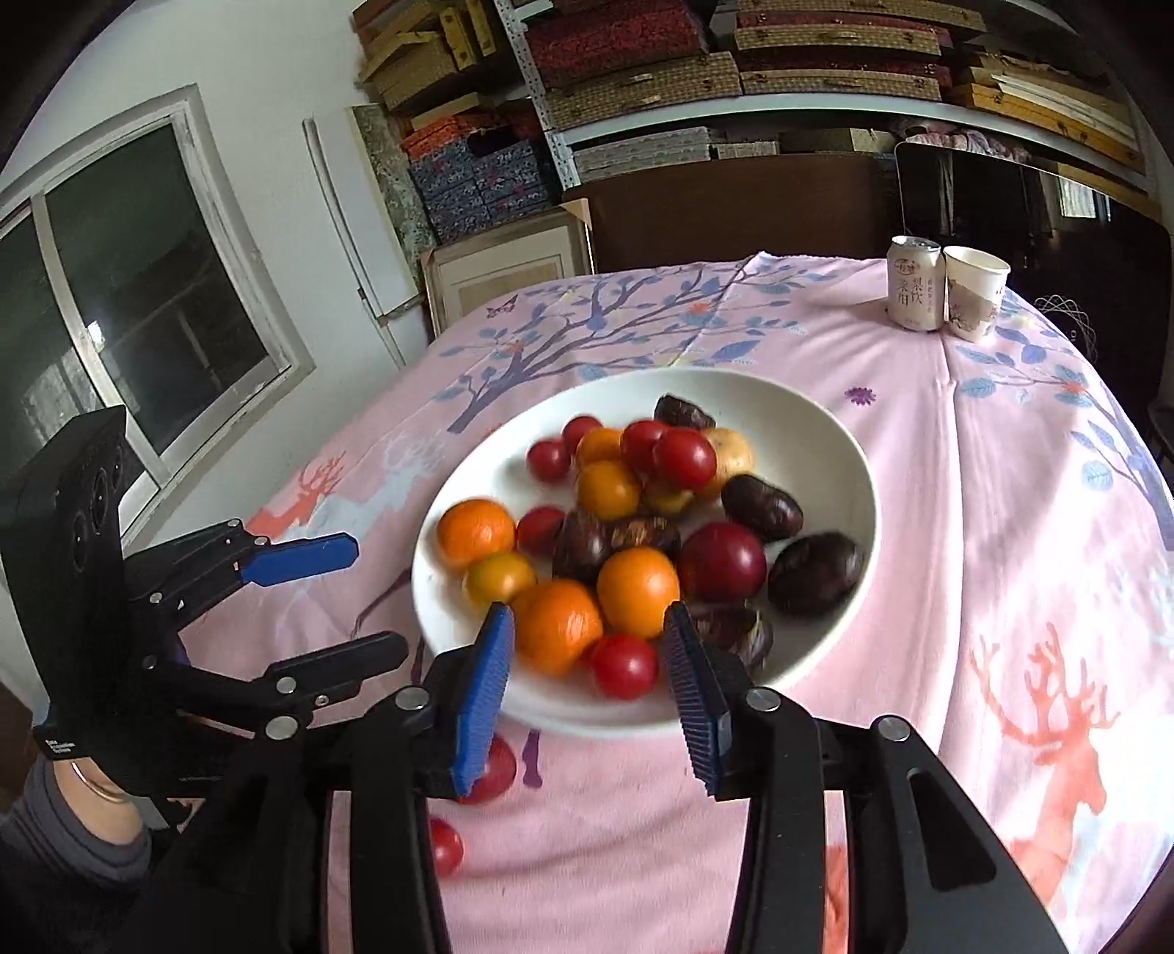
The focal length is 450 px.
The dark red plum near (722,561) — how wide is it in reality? 4.0 cm
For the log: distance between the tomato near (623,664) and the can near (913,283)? 42.9 cm
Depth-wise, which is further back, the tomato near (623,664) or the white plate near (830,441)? The white plate
